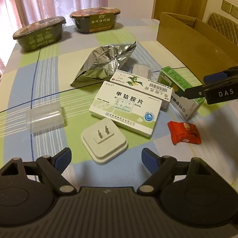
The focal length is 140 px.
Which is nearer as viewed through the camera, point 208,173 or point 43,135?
point 208,173

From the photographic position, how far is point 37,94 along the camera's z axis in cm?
28.7

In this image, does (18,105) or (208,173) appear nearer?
(208,173)

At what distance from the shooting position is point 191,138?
0.24 m

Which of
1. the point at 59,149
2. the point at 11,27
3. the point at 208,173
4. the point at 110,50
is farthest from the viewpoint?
the point at 11,27

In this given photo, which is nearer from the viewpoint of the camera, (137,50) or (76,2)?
(137,50)

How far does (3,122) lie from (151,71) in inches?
15.52

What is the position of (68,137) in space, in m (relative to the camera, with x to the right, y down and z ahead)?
(-0.092, 0.033, 0.237)

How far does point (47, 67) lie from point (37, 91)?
0.318 feet

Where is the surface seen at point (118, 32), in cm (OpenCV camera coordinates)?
(0.4, -35.2, 48.1)

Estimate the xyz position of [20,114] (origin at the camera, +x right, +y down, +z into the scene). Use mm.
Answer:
(-222, -11, 253)

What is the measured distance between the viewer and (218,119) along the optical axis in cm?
28.5

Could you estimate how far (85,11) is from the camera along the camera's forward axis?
16.20 inches

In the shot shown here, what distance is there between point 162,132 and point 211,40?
0.49 metres

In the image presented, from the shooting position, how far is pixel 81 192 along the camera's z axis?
0.06 meters

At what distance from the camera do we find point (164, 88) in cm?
25.9

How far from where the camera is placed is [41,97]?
11.06 inches

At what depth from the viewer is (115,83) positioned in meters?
0.26

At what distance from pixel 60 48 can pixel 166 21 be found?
381mm

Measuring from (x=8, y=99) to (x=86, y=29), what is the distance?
385 mm

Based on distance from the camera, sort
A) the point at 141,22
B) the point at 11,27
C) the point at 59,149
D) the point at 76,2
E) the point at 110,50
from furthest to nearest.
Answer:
1. the point at 76,2
2. the point at 11,27
3. the point at 141,22
4. the point at 110,50
5. the point at 59,149

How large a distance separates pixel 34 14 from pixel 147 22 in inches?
41.86

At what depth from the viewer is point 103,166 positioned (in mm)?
214
